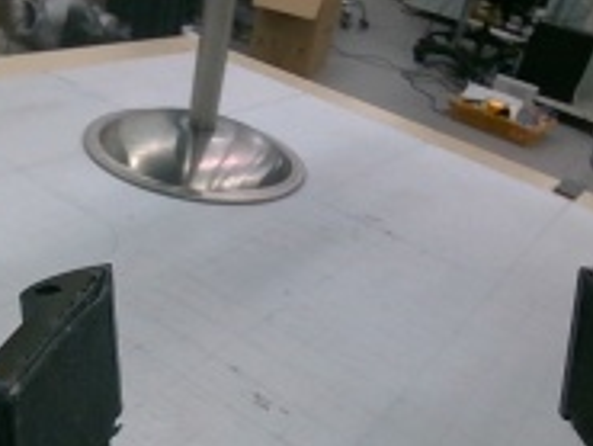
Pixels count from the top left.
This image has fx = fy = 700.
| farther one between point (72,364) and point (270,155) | point (270,155) |
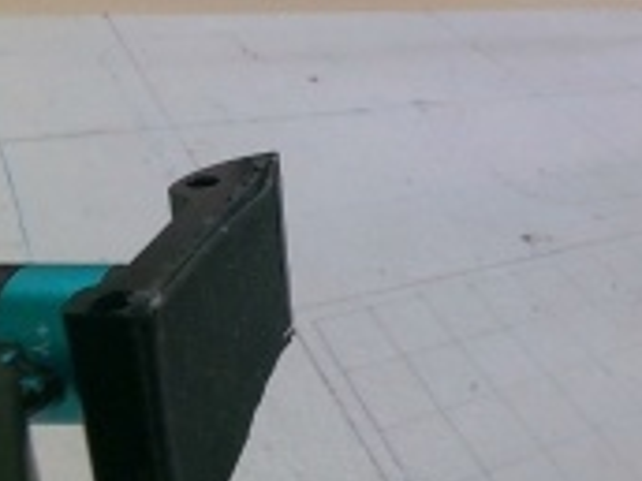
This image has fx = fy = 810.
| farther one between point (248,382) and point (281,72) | point (281,72) |
